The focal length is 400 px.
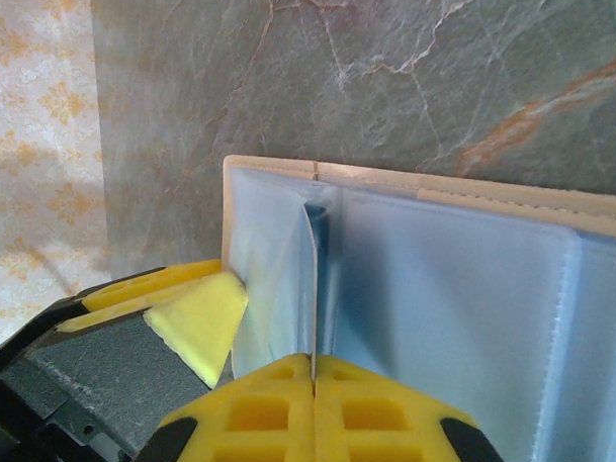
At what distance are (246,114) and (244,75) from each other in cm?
1.7

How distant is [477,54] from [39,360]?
146 mm

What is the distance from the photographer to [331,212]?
0.122 metres

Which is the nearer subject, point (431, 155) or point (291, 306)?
point (431, 155)

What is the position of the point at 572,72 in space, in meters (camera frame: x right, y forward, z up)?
(0.046, 0.067, 0.028)

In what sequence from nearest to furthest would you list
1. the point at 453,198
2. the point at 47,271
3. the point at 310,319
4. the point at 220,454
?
the point at 220,454
the point at 453,198
the point at 310,319
the point at 47,271

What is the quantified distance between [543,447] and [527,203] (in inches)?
1.82

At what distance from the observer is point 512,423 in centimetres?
7.8

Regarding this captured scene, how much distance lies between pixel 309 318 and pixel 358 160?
54 millimetres

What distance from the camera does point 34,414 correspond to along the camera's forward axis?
128mm

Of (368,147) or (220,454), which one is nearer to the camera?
(220,454)

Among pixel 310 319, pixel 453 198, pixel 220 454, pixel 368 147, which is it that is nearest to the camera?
pixel 220 454

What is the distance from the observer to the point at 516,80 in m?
0.075

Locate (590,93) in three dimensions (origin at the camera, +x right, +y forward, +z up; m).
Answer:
(0.048, 0.065, 0.023)

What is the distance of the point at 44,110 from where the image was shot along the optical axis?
1.786ft

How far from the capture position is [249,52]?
16.2cm

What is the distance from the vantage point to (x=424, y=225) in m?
0.092

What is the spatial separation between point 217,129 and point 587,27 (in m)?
0.160

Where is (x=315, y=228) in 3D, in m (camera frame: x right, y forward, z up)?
(0.002, 0.122, 0.001)

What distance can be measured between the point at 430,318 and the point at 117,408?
10.5 cm

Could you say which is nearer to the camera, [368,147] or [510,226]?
[510,226]

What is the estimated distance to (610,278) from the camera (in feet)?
0.205

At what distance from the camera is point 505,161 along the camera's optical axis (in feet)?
0.256
